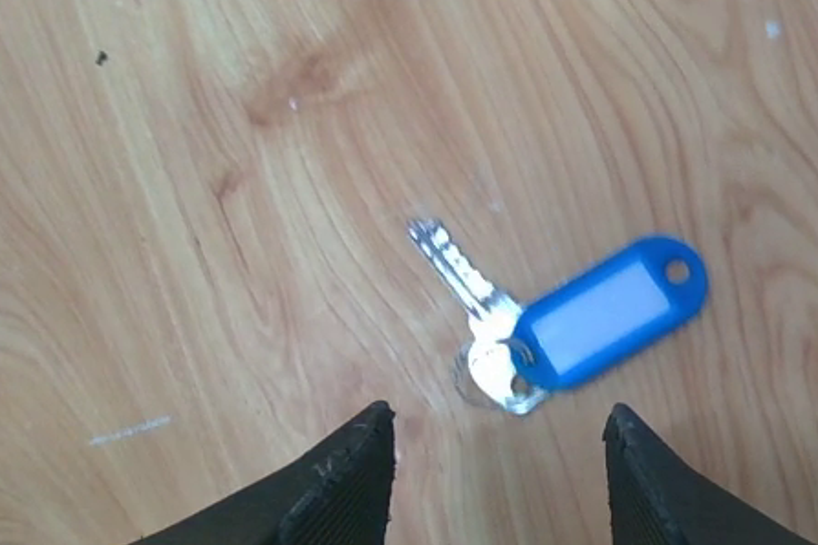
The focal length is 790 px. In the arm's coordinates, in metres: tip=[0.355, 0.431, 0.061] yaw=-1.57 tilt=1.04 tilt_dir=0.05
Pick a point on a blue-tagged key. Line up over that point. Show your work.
Blue-tagged key: pixel (549, 342)
Going straight down, the gripper lands at: (517, 428)
Gap right in the image ~ 0.008 m
Gap up in the image ~ 0.020 m
Image right, in the arm's axes = (cos(yaw), sin(yaw)) = (cos(-1.57), sin(-1.57)) = (0.001, -1.000)
Image up, in the arm's axes = (-sin(yaw), cos(yaw)) = (1.000, 0.001)
Move = gap right * image right + gap up * image up = 0.008 * (0.001, -1.000) + 0.020 * (1.000, 0.001) = (0.020, -0.008) m
Goal = tip + move = (0.355, 0.431) + (0.020, -0.008) = (0.375, 0.423) m
Length of the move = sqrt(0.020**2 + (-0.008)**2) = 0.022 m
Lined up before the move (within 0.02 m)? 0.022 >= 0.02, so no
